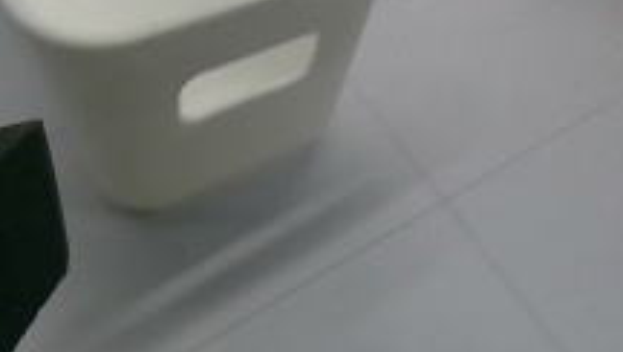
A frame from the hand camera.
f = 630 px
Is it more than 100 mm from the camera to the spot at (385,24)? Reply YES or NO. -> YES
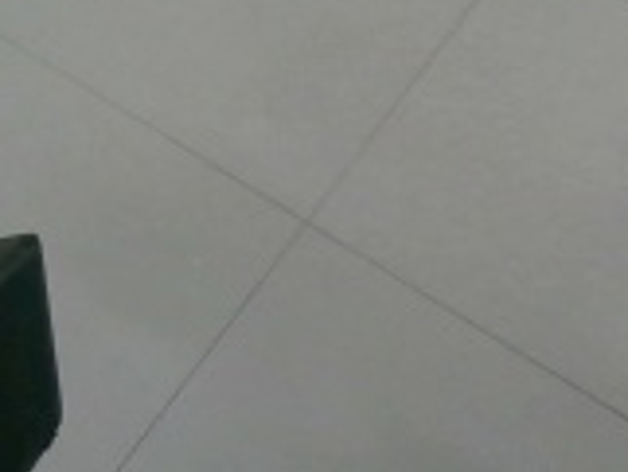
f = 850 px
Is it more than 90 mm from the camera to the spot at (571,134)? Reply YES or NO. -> YES
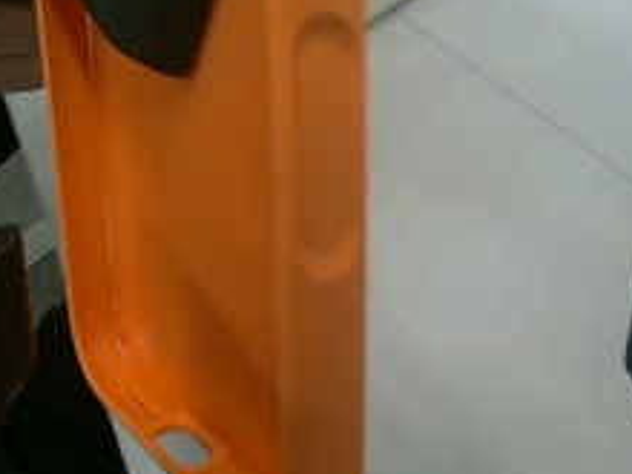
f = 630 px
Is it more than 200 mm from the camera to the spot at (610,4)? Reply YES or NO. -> YES
